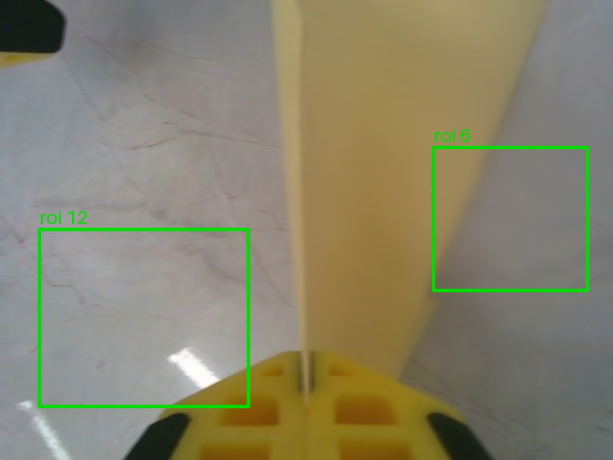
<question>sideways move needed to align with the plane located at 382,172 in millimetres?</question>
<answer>24 right</answer>
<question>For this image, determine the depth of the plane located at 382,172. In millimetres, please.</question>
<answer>122</answer>
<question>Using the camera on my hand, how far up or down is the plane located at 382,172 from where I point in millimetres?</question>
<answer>36 up</answer>
